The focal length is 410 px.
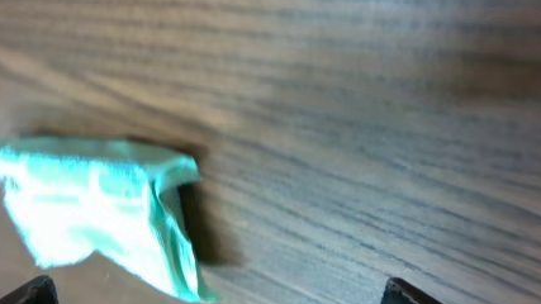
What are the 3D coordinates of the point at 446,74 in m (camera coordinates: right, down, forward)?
(0.050, -0.022, 0.125)

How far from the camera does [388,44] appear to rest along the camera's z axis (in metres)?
0.128

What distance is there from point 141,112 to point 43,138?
65 millimetres

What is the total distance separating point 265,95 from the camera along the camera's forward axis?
148 millimetres

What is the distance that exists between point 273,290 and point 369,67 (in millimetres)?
107

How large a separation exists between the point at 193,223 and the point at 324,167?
7.1 centimetres

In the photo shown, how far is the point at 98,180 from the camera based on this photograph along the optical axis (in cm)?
15.9

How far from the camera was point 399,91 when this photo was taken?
0.132 meters

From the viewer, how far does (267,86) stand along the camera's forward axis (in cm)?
14.6

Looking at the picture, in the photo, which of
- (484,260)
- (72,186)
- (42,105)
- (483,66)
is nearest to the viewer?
(483,66)

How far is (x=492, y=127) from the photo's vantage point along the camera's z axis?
0.127 meters

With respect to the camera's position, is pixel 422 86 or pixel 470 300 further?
pixel 470 300

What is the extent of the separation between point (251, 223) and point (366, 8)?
0.095 m

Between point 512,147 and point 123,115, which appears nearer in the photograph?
point 512,147

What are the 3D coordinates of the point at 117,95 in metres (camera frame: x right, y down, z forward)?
(-0.067, -0.025, 0.173)

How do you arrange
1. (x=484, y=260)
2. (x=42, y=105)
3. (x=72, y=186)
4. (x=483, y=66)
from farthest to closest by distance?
(x=42, y=105) > (x=72, y=186) > (x=484, y=260) > (x=483, y=66)

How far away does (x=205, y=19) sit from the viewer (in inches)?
5.69

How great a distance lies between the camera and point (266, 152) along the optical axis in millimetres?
158

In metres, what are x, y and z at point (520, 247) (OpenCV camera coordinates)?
(0.077, 0.030, 0.138)

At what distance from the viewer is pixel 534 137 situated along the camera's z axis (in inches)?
4.91

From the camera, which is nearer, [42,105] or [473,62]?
[473,62]

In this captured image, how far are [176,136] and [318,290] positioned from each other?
8.8 cm

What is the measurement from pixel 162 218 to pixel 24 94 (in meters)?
0.105
